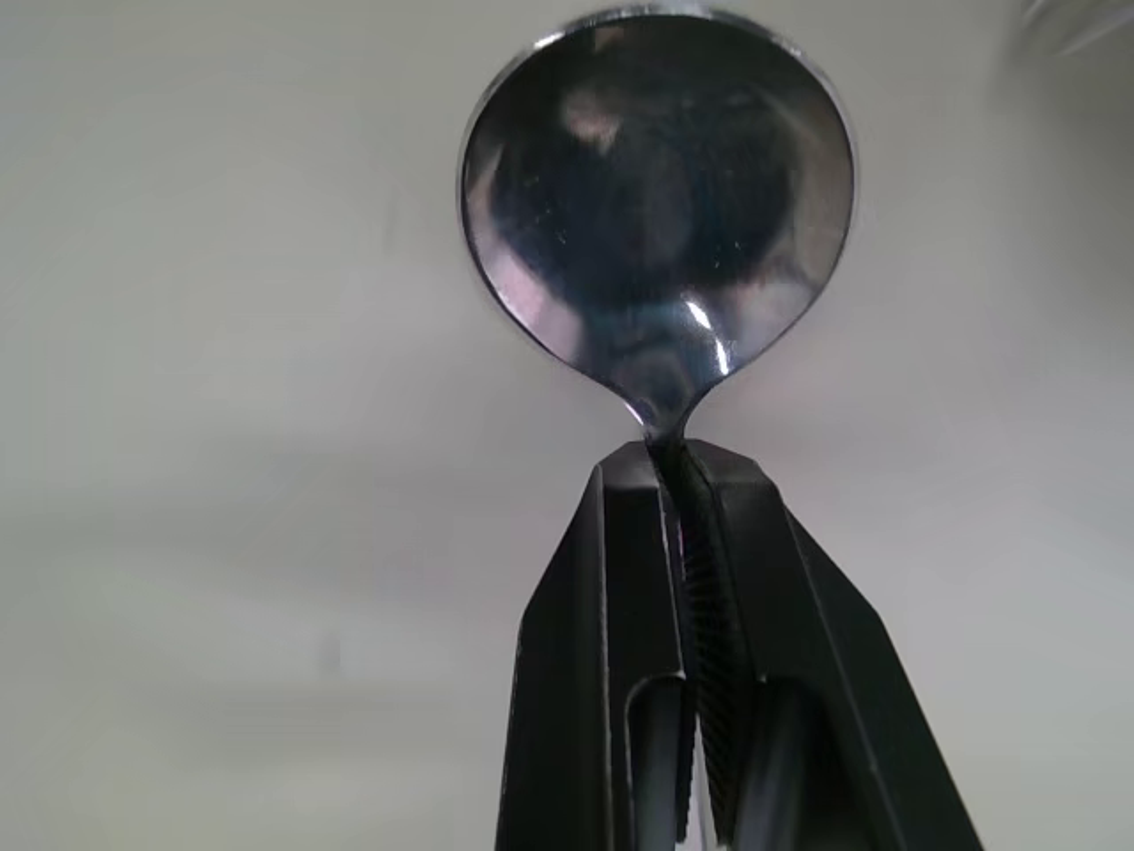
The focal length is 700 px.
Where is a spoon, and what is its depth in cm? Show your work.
Location: (660, 208)
Edges: (521, 325), (793, 53)
Size in the image = sqrt((793 - 521)**2 + (325 - 53)**2) = 385 px
Actual size ~ 4.5 cm
Depth = focal length * actual size / size in the image = 700 * 4.5 / 385 = 8.2 cm
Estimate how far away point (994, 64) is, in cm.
9.4
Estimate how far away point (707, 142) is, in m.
0.084
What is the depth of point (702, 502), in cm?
7.5
